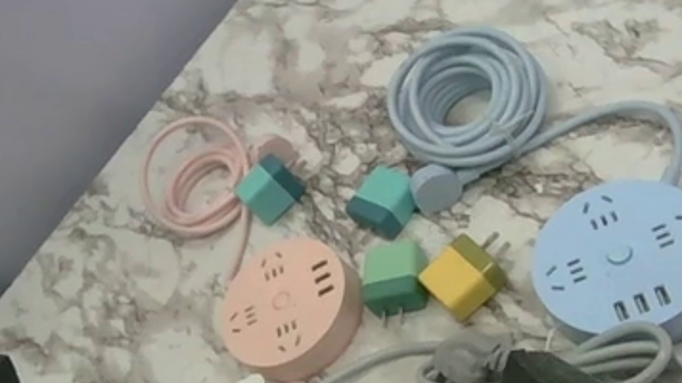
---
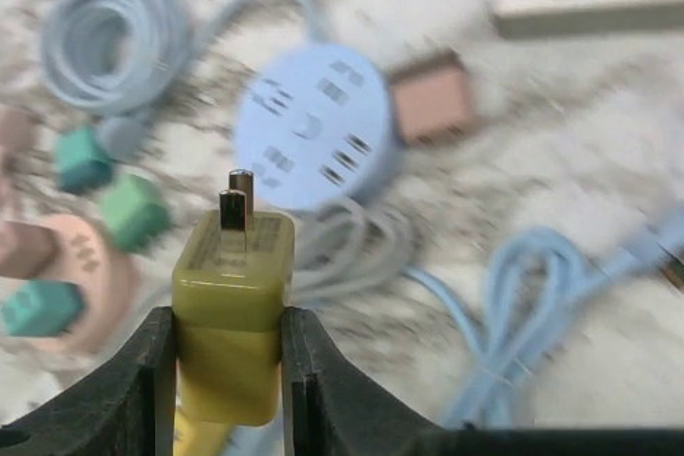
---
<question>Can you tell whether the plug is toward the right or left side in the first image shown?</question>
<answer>right</answer>
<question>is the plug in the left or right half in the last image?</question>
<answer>left</answer>
